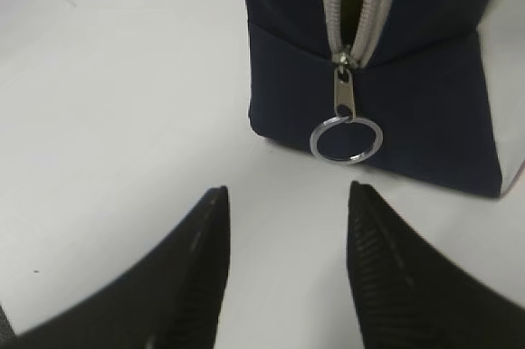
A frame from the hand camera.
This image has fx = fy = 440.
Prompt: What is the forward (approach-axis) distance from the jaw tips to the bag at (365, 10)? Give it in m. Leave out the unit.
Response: 0.039

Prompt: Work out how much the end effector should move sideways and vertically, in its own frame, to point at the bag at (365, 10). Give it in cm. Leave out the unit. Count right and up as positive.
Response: +2.5, +4.8

